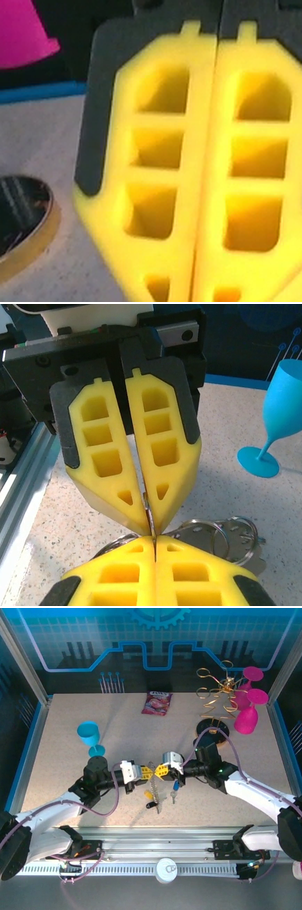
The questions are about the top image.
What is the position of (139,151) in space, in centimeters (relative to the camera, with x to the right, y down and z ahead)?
(-0.2, 0.0, 10.8)

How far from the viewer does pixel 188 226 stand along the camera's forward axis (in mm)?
97

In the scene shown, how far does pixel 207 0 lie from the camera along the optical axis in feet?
0.381

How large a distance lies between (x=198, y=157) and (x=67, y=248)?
382mm

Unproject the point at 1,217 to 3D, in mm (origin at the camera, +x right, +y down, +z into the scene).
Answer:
(-135, 61, 496)

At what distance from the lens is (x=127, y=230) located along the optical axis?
0.339 ft

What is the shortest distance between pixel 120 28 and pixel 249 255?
0.175ft

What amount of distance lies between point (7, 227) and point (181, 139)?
1.327 feet

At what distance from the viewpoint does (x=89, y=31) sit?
139mm

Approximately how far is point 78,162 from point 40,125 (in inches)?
23.82

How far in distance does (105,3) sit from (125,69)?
29 mm

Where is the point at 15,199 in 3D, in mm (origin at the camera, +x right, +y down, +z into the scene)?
(-127, 47, 515)

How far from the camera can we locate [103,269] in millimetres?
429

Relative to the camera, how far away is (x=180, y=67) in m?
0.107

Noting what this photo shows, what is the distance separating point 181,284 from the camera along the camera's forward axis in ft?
0.309

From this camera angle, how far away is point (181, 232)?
0.319ft

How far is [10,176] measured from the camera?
55.9 cm
